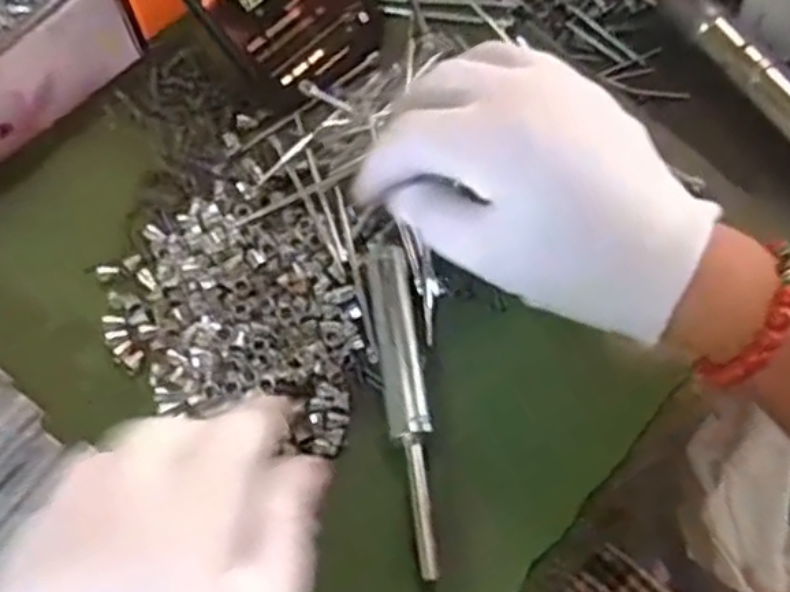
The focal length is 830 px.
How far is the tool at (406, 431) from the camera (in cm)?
35.3
